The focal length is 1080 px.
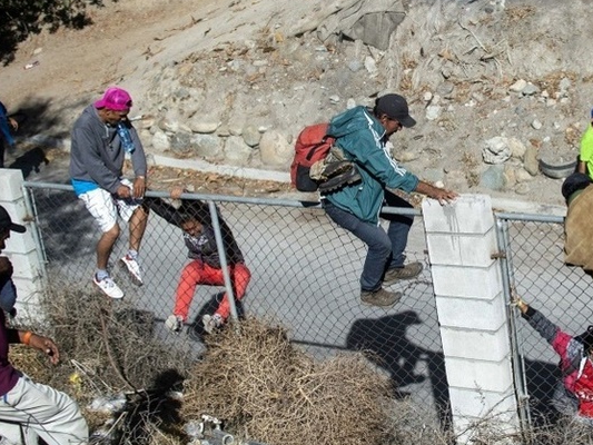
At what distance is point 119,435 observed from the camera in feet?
24.6

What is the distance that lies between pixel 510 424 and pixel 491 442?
0.18 metres

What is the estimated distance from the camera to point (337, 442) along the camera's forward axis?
274 inches

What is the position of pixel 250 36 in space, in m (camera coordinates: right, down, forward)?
(-0.70, -2.85, 16.58)

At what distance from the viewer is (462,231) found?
6482 mm

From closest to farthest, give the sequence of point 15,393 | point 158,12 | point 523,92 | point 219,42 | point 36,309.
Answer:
point 15,393 < point 36,309 < point 523,92 < point 219,42 < point 158,12

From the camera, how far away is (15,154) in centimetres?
1678

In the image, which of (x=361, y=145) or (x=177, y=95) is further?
(x=177, y=95)

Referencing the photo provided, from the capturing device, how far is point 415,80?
583 inches

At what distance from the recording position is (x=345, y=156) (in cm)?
757

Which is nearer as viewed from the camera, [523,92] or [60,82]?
[523,92]

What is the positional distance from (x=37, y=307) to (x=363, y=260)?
9.86ft

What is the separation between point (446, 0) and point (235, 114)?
3.38 meters

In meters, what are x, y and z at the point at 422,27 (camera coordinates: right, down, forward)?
(1.76, -2.73, 15.08)

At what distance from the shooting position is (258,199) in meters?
7.39

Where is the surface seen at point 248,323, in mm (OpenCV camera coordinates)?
(-337, 709, 7632)

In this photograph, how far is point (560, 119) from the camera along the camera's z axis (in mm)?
13619

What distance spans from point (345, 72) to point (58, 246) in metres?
5.28

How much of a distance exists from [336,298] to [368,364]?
2.29m

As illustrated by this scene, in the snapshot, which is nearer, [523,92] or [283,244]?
[283,244]

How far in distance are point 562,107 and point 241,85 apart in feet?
15.5

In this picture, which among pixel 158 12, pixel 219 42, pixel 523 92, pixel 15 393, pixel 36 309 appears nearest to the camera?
pixel 15 393

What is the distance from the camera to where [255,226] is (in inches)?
460
